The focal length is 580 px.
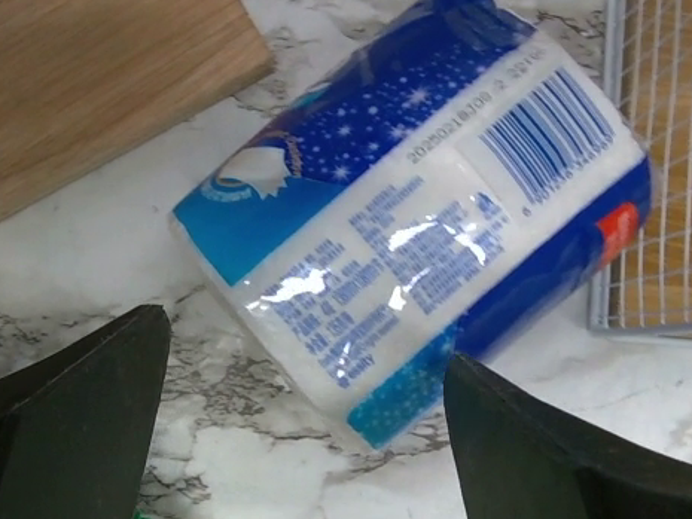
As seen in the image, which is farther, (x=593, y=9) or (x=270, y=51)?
(x=593, y=9)

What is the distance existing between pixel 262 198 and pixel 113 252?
0.128 metres

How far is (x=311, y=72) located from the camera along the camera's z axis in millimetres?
264

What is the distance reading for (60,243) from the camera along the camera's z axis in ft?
0.817

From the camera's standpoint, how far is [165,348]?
0.511 ft

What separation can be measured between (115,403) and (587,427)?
89 millimetres

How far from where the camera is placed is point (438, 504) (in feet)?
0.781

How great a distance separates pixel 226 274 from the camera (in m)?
0.144

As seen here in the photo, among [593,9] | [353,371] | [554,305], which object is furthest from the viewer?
[593,9]

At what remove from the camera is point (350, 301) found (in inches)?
5.63

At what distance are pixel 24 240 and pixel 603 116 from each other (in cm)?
22.9

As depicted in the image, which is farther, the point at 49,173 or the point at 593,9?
the point at 593,9

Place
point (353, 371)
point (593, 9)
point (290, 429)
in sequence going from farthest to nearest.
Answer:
1. point (593, 9)
2. point (290, 429)
3. point (353, 371)

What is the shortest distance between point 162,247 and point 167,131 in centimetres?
5.2

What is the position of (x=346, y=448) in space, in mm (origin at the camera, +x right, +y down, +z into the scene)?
(0, 79, 240)

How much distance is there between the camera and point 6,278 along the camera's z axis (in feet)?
0.807

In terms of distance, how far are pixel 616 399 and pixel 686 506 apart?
0.203 meters

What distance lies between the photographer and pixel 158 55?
24.9cm

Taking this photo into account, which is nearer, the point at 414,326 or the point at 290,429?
the point at 414,326

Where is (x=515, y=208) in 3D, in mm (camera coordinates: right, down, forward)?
(42, -12, 149)

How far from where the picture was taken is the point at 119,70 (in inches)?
9.75

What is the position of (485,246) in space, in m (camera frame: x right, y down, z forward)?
(0.035, -0.003, 0.148)

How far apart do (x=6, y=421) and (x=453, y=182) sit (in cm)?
10.9
